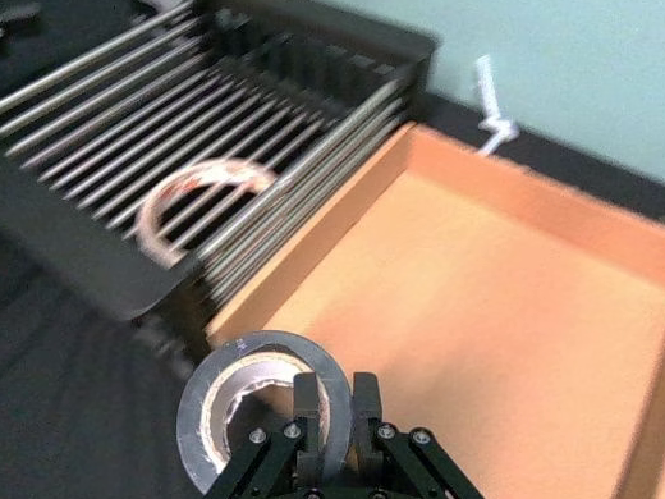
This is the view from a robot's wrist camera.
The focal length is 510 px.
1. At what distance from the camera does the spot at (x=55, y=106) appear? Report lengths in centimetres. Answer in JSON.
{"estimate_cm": 34.1}
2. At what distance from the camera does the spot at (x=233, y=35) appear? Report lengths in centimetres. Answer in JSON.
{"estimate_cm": 41.8}
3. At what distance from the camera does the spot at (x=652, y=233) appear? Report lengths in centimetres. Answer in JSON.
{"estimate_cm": 29.1}
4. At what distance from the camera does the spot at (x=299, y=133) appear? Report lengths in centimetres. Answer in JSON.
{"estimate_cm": 39.6}
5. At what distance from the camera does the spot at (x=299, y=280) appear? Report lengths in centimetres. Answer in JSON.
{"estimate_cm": 30.4}
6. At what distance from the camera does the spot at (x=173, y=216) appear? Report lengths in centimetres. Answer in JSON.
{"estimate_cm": 33.9}
